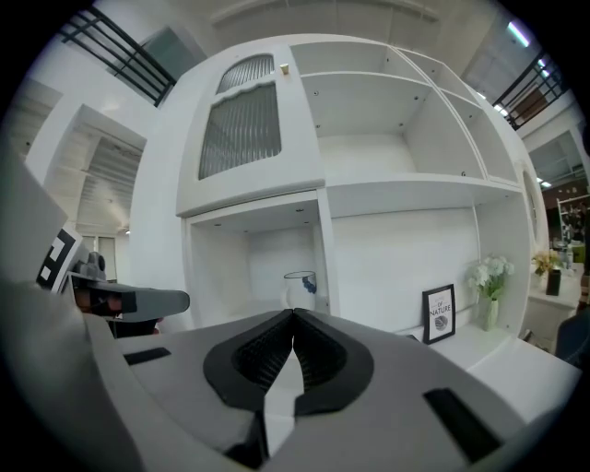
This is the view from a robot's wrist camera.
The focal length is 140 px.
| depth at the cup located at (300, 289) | 29 cm. |
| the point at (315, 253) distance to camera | 43 cm. |
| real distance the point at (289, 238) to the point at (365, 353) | 41 cm. |
